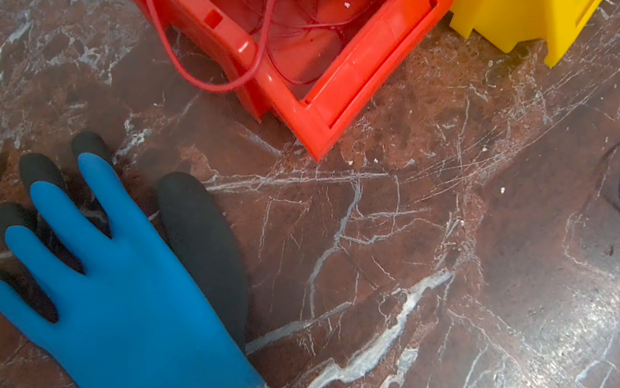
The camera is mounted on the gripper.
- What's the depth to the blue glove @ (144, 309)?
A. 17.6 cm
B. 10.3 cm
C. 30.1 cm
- A
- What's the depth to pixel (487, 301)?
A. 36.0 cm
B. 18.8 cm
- B
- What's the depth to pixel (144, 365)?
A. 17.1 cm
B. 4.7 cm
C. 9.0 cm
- A
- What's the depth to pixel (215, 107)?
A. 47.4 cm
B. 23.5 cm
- B
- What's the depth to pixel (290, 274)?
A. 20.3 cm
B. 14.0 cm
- A
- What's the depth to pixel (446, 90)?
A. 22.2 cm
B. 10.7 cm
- A
